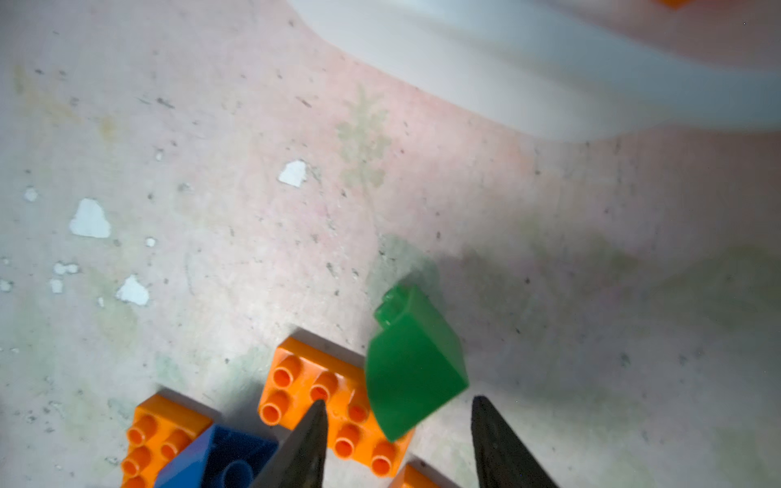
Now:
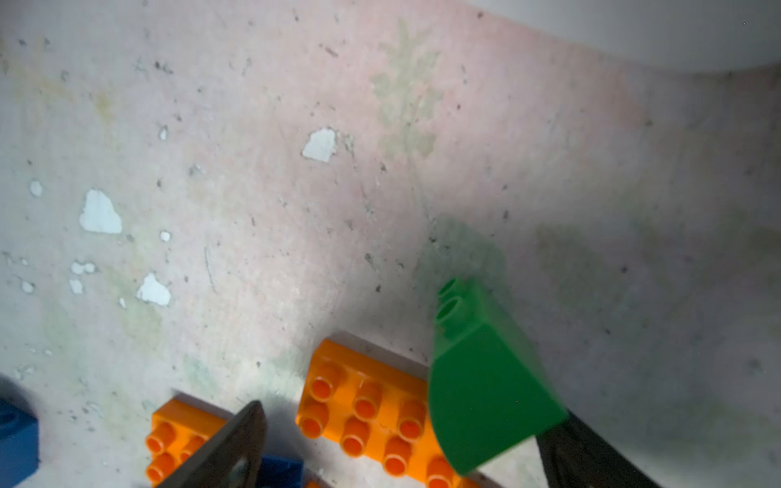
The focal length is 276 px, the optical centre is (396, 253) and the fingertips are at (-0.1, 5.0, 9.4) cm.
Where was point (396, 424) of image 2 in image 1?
[346, 411]
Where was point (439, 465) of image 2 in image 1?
[383, 448]
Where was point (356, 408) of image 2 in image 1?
[311, 395]
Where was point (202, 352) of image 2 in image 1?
[174, 350]
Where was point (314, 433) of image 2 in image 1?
[273, 419]
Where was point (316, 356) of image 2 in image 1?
[280, 351]
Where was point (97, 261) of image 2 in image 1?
[81, 263]
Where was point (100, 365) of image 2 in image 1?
[69, 363]
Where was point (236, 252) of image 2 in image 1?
[215, 258]
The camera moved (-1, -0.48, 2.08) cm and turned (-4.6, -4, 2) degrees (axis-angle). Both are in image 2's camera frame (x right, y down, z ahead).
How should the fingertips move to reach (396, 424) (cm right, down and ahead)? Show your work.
Match in image 1: (346, 411)
Lens distortion: small
Corrected for the turn = (346, 411) rotated by (4.6, 4, -2) degrees = (372, 383)
Disparity in y = 383 − 424 = -41 px
Pixels from centre = 383 − 253 = 130 px
Depth = (focal length × move down − pixels from centre × move ahead) / disparity = (276 × (-0.48) − 130 × 2.08) / (-41) = (-132.48 − 270.4) / (-41) = -402.88 / (-41) = 9.8 cm
Right of the camera ≈ 0.0 cm
Down from the camera ≈ 5.7 cm
From the fingertips = (right, down, depth) − fingertips = (0.0, 5.7, 9.8) − (-0.1, 5.0, 9.4) = (0.1, 0.7, 0.4) cm
Would closing now pinch that exact spot? yes
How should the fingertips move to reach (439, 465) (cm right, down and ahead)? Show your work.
Match in image 1: (383, 448)
Lens distortion: small
Corrected for the turn = (383, 448) rotated by (4.6, 4, -2) degrees = (409, 416)
Disparity in y = 416 − 465 = -49 px
Pixels from centre = 416 − 253 = 163 px
Depth = (focal length × move down − pixels from centre × move ahead) / disparity = (276 × (-0.48) − 163 × 2.08) / (-49) = (-132.48 − 339.04) / (-49) = -471.52 / (-49) = 9.6 cm
Right of the camera ≈ 1.5 cm
Down from the camera ≈ 6.9 cm
From the fingertips = (right, down, depth) − fingertips = (1.5, 6.9, 9.6) − (-0.1, 5.0, 9.4) = (1.6, 1.9, 0.2) cm
Would closing now pinch that exact spot? maybe
